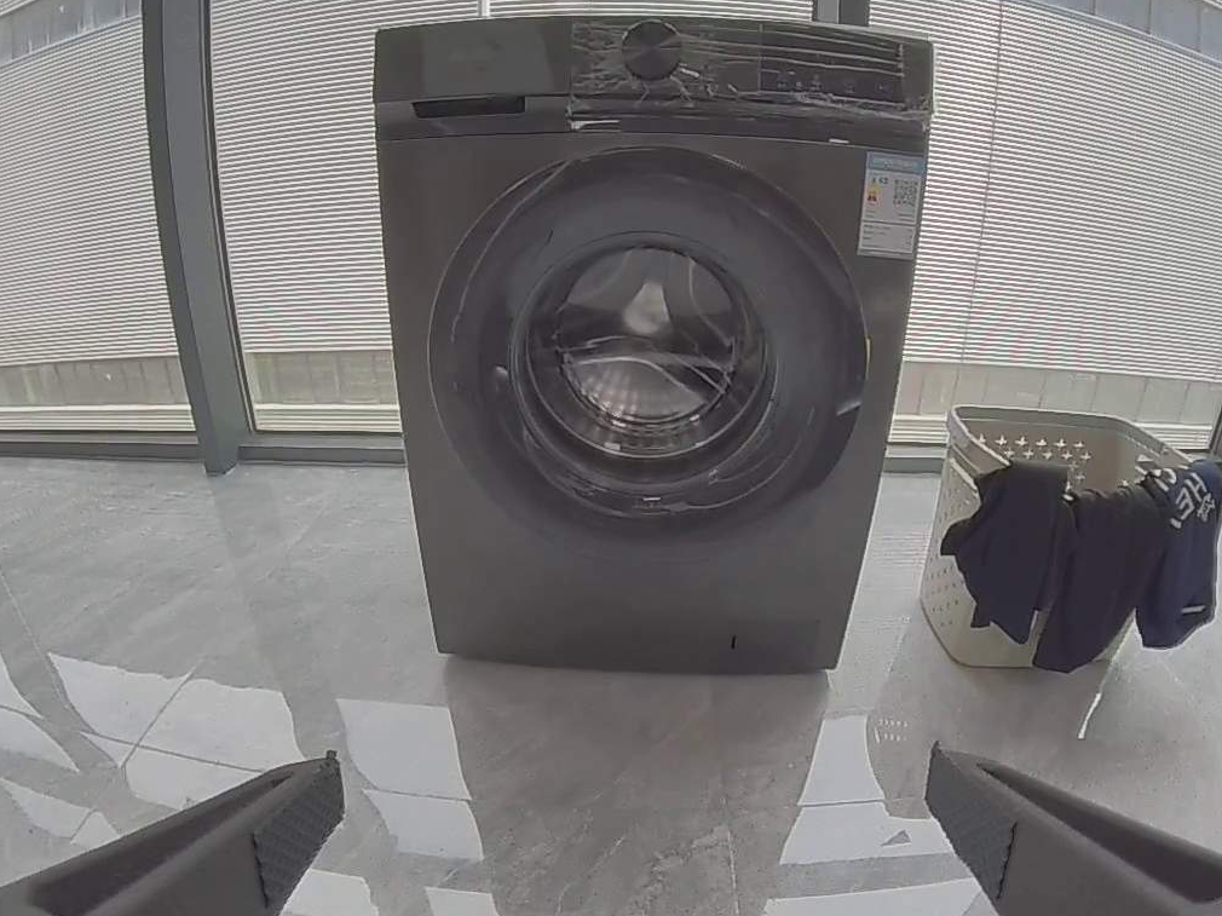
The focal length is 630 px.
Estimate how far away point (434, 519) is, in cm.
79.3
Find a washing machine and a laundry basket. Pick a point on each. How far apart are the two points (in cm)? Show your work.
Washing machine: at (650, 234), depth ≈ 62.6 cm
Laundry basket: at (1101, 453), depth ≈ 94.1 cm
Gap across the image ≈ 84.7 cm
Depth gap = 94.1 - 62.6 = 31.5 cm
Total distance = sqrt(gap across the image^2 + depth gap^2) = sqrt(84.7^2 + 31.5^2) = 90.4 cm
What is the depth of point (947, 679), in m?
0.863
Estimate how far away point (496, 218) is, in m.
0.633
